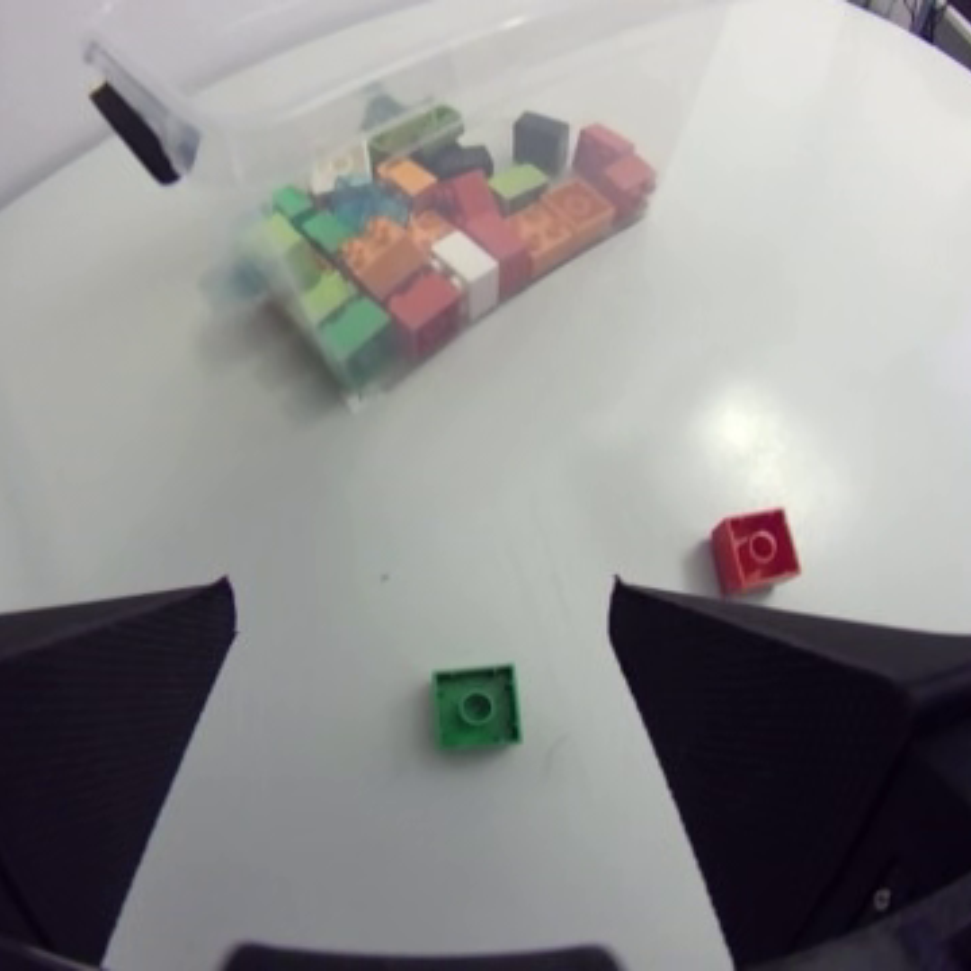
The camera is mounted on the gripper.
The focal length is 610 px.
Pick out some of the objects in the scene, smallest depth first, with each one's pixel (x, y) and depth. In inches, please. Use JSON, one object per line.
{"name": "green toy brick", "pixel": [438, 125], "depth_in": 6.8}
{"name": "green toy brick", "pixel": [273, 244], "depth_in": 7.2}
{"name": "clear plastic bin", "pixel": [392, 173], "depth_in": 7.3}
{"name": "orange toy brick", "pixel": [405, 173], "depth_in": 7.5}
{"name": "green toy brick", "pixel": [322, 227], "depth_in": 7.6}
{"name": "green toy brick", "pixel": [473, 708], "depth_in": 8.7}
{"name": "red toy brick", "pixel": [470, 192], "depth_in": 8.7}
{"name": "green toy brick", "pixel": [330, 292], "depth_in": 8.8}
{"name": "orange toy brick", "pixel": [384, 257], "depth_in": 8.8}
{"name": "orange toy brick", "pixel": [424, 227], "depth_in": 8.8}
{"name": "red toy brick", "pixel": [751, 551], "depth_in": 9.1}
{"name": "red toy brick", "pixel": [597, 146], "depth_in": 9.8}
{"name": "red toy brick", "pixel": [494, 236], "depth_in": 10.2}
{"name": "green toy brick", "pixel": [357, 341], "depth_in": 10.3}
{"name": "orange toy brick", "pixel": [424, 314], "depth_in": 10.8}
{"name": "orange toy brick", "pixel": [546, 236], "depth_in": 11.4}
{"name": "orange toy brick", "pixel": [629, 182], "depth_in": 11.7}
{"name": "orange toy brick", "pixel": [589, 217], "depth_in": 11.9}

